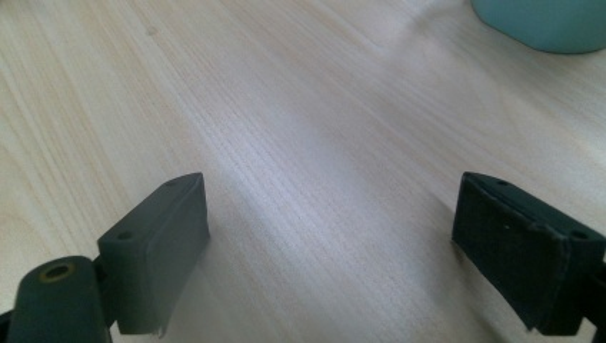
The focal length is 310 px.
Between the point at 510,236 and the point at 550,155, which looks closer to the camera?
the point at 510,236

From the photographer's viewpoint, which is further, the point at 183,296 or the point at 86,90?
the point at 86,90

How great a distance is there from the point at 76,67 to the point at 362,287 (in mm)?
154

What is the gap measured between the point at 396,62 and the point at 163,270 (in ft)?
0.410

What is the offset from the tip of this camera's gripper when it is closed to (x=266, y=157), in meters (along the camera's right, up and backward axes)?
(-0.022, 0.011, -0.004)

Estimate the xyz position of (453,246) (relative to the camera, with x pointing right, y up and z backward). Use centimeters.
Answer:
(4.9, -2.4, -9.9)

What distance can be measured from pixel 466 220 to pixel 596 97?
10.1 centimetres

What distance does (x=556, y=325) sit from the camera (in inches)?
2.39

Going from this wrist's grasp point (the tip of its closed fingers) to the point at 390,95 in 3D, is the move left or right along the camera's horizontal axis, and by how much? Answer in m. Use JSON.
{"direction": "right", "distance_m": 0.028}

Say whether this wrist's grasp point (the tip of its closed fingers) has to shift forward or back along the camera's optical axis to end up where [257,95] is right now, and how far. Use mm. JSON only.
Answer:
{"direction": "forward", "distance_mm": 18}

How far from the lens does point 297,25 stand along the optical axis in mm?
153

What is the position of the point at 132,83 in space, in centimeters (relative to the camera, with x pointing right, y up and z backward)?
(-7.4, 3.8, -13.5)

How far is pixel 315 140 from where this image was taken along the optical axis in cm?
11.9

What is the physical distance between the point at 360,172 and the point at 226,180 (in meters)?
0.048

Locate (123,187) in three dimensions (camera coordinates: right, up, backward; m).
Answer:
(-0.064, -0.006, -0.110)

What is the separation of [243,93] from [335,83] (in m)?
0.039

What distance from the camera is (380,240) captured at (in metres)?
0.100

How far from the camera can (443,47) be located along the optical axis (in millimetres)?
144

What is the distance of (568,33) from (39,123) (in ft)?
0.730

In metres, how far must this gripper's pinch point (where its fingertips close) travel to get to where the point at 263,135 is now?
0.033

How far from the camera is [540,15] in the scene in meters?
0.131

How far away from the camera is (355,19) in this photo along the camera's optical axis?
0.507ft

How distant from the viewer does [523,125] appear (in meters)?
0.122

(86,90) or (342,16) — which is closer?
(86,90)

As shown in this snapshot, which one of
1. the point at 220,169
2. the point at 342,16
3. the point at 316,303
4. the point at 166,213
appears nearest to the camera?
the point at 166,213

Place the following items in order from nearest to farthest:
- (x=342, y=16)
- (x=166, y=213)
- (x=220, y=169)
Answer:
(x=166, y=213), (x=220, y=169), (x=342, y=16)

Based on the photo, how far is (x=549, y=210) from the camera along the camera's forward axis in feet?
0.217
